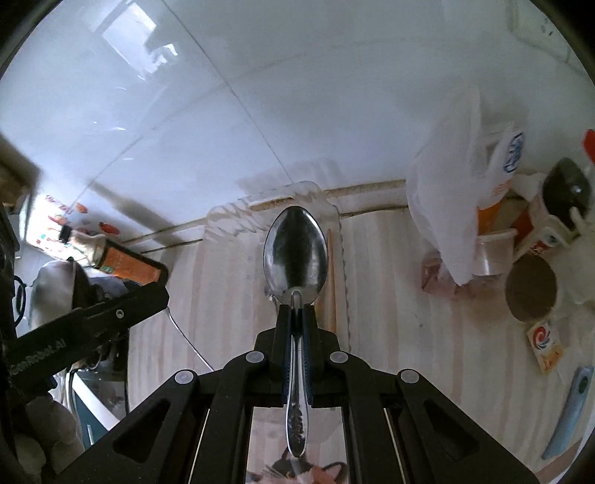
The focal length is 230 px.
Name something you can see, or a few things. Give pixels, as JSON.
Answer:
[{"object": "white plastic bag", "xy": [457, 193]}, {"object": "clear tray", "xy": [222, 219]}]

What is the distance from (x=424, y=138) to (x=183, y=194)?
13.23 inches

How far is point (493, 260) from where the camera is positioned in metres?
0.163

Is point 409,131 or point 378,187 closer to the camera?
point 409,131

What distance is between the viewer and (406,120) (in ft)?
0.609

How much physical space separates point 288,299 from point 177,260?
1.144ft

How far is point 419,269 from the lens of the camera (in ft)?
0.855

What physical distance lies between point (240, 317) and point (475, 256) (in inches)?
11.61

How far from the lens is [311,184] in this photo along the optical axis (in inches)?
11.22

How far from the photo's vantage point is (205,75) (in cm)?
15.0

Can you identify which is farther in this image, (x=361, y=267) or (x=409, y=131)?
(x=361, y=267)

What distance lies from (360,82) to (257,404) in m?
0.239

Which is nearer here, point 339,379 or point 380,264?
point 339,379

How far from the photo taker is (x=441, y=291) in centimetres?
23.7

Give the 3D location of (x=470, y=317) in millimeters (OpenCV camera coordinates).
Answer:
(216, 78, 216)

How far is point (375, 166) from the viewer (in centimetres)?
24.9

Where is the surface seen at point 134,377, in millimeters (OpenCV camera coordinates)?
(-327, 245, 319)

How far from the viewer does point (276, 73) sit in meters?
0.155
